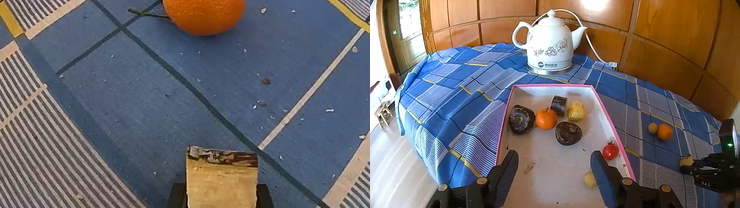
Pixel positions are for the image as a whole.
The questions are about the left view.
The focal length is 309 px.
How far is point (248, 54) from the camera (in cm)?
15.7
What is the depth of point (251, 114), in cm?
14.3
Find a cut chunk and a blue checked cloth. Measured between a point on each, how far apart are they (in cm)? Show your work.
Cut chunk: at (222, 187), depth ≈ 10.0 cm
Blue checked cloth: at (326, 87), depth ≈ 15.3 cm
Offset in the image plane ≈ 6.7 cm
Depth offset = 15.3 − 10.0 = 5.3 cm
Straight-line distance = √(offset in the image plane² + depth offset²) = √(6.7² + 5.3²) = 8.5 cm
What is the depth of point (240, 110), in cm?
14.3
